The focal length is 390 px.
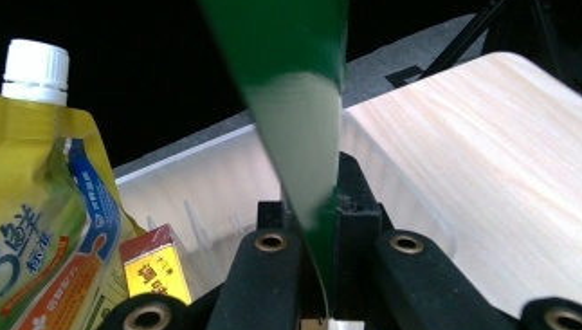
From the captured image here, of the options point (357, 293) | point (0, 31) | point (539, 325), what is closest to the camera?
point (539, 325)

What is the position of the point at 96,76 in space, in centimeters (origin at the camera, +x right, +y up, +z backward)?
(-42.6, 19.3, -83.3)

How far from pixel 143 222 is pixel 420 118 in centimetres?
26.2

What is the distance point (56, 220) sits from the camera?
157mm

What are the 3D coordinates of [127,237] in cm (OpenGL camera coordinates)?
(-8.8, -3.9, -20.9)

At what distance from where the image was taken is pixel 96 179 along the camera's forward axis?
18.9cm

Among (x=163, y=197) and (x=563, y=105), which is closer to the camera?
(x=163, y=197)

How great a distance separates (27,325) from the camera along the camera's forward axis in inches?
6.02

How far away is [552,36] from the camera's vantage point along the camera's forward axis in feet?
3.498

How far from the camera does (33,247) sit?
14.8cm

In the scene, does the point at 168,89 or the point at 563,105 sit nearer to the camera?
the point at 563,105

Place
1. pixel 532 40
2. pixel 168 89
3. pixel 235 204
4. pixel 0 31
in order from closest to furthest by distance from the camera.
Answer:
pixel 235 204, pixel 0 31, pixel 168 89, pixel 532 40

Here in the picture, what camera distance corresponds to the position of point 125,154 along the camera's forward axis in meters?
1.007

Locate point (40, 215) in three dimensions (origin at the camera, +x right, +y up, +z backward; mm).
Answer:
(-97, -20, -149)

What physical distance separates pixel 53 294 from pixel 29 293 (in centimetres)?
1.3

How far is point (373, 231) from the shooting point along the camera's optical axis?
0.075m

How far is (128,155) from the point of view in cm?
101.4

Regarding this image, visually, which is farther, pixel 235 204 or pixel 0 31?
pixel 0 31

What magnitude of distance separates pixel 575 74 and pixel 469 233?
3.452 ft

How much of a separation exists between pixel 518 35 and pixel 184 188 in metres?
1.193

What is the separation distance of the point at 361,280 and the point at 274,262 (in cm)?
2.1

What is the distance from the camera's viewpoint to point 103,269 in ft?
0.631
